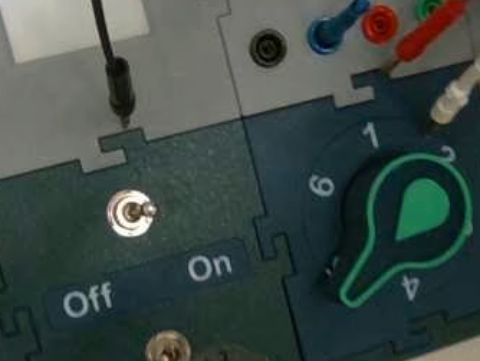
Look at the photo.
Which way does the green-topped black pointer knob @ (413, 226) need to move, left or right, to be horizontally centred in the photo?
Answer:
left
Is the 0.04 m opening of the gripper wide enough for the top metal toggle switch @ (131, 215)? Yes or no?
Answer:
yes
which way does the green-topped black pointer knob @ (413, 226) need to move to get to the top metal toggle switch @ (131, 215)? left or right?
Answer:
left
